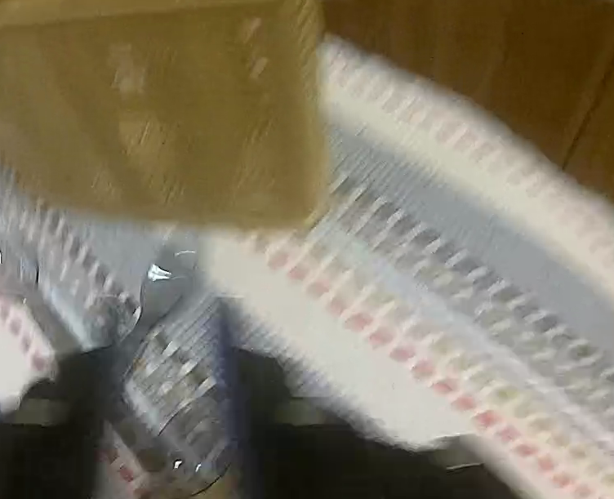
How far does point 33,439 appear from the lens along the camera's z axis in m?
0.070

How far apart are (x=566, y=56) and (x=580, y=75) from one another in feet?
0.079

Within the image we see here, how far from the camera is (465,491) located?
7.7 cm

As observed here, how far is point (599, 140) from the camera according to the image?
41.6 centimetres

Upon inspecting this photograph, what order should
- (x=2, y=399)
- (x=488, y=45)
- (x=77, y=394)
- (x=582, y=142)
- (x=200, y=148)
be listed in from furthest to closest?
(x=582, y=142)
(x=488, y=45)
(x=2, y=399)
(x=200, y=148)
(x=77, y=394)

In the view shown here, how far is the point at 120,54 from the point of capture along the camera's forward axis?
147 mm

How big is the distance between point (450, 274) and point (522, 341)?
0.051 m

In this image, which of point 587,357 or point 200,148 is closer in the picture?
point 200,148

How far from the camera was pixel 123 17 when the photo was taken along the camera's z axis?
0.435ft

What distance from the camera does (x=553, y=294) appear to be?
0.787 feet

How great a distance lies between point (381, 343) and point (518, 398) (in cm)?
7.4

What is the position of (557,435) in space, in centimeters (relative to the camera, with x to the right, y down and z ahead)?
(12.5, 8.9, 20.8)

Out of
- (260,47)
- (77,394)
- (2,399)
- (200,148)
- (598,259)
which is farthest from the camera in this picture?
(598,259)

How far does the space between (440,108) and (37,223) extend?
258mm

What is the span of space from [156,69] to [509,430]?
214 mm

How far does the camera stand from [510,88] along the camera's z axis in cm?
40.0

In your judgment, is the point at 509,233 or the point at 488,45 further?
the point at 488,45

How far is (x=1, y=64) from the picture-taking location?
0.500 feet

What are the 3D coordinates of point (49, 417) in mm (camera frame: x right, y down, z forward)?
(-43, 31, 77)

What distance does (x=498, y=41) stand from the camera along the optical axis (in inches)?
14.16

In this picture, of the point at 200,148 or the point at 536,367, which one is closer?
the point at 200,148

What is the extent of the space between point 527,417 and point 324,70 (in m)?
0.238

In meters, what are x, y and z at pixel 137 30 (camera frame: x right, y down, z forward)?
(-0.050, -0.067, 0.137)
